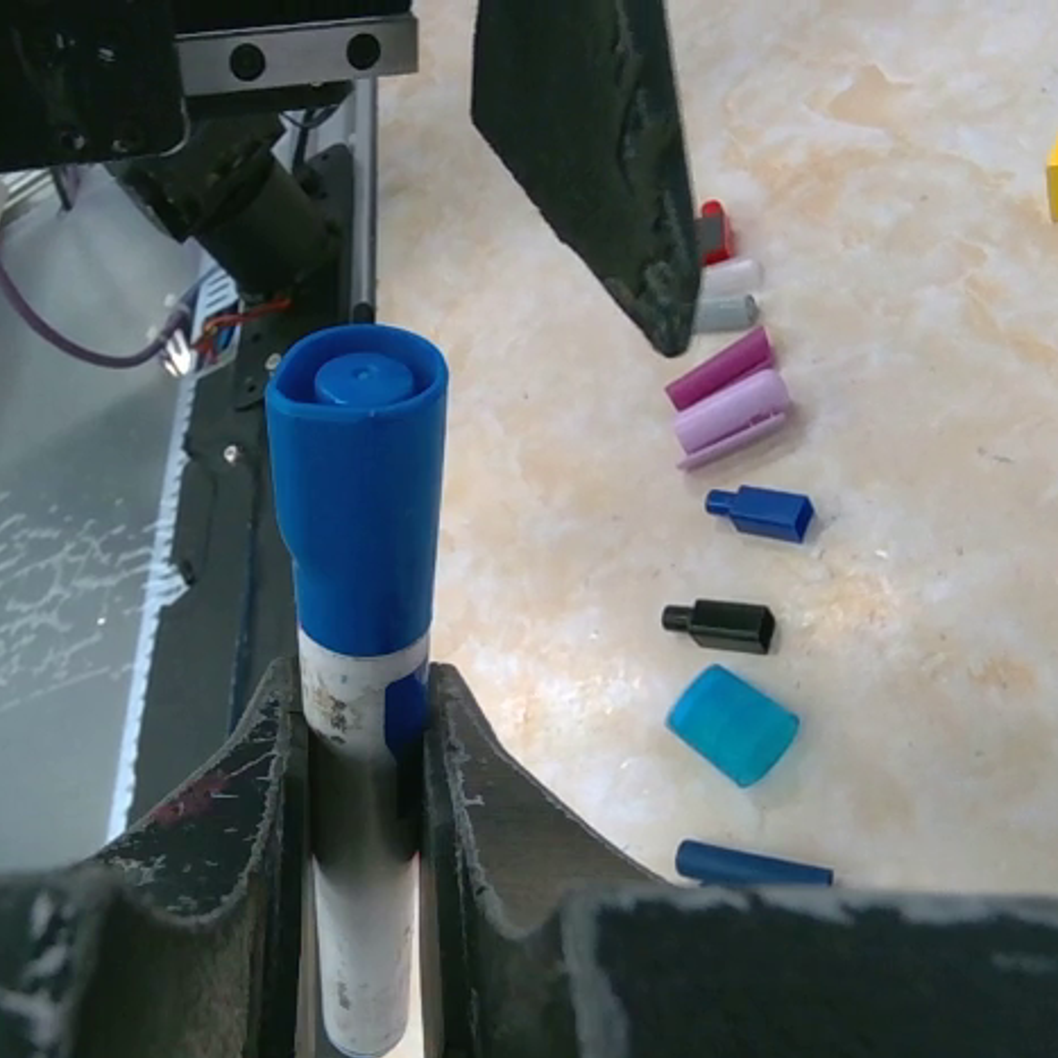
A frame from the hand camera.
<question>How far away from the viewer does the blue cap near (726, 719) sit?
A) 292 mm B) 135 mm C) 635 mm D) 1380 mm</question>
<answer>A</answer>
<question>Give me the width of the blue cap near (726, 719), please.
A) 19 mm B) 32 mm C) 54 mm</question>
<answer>B</answer>
